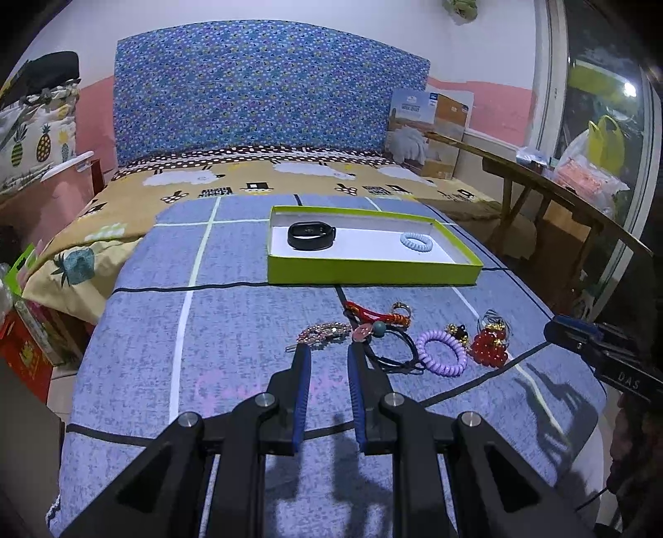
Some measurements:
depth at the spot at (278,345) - 20.4cm
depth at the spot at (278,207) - 36.5cm
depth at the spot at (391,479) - 12.2cm
